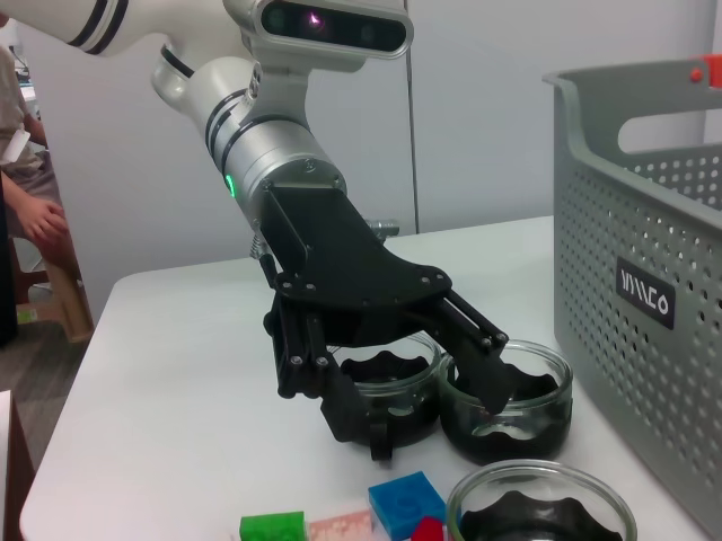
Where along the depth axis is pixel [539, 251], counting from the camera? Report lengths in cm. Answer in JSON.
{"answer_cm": 68.9}
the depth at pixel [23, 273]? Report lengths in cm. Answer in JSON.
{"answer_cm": 248.1}
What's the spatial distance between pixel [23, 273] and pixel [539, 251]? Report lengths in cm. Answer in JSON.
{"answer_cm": 228.2}
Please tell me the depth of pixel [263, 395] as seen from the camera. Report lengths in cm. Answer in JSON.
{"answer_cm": 47.9}
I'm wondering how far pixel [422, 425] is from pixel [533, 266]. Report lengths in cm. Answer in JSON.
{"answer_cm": 29.8}
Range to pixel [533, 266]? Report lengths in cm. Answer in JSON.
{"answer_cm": 65.4}
